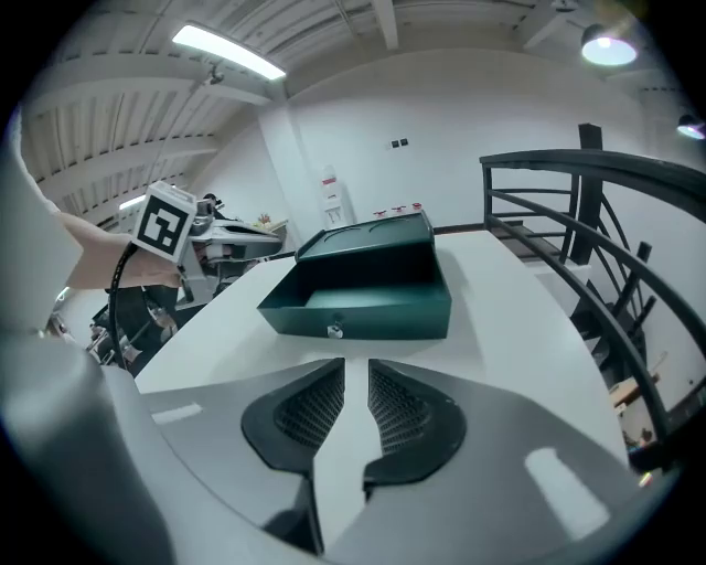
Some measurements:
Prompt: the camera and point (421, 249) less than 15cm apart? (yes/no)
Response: no

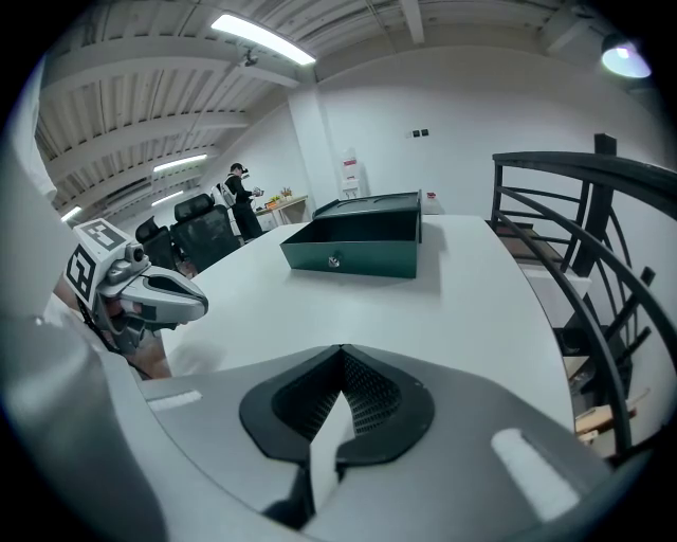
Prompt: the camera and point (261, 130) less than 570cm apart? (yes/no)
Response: yes

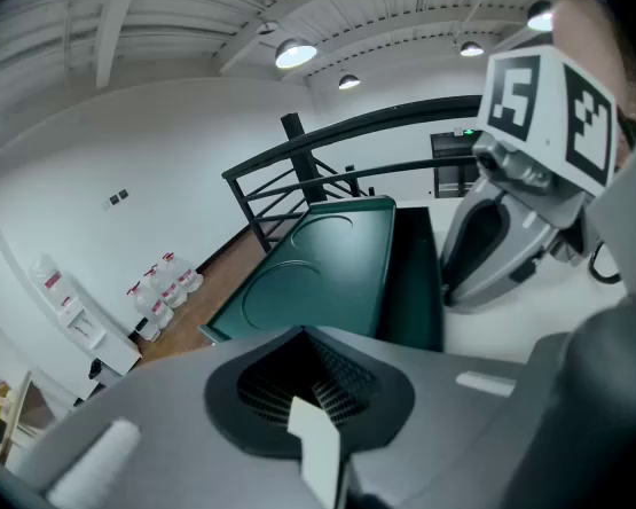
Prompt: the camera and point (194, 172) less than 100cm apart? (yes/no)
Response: no

